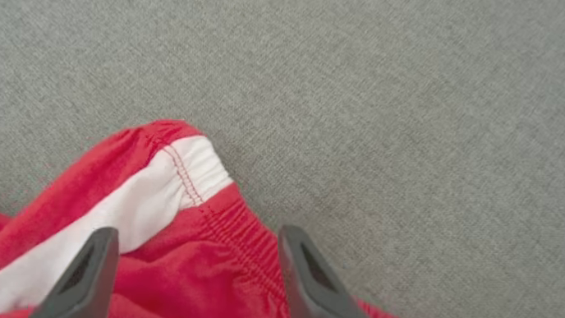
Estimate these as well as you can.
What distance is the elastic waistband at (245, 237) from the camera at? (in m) 0.134
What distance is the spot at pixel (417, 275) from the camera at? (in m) 0.154
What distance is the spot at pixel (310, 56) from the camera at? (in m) 0.180
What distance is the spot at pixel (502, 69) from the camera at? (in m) 0.192
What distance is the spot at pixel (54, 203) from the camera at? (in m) 0.122
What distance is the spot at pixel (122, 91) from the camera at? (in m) 0.166
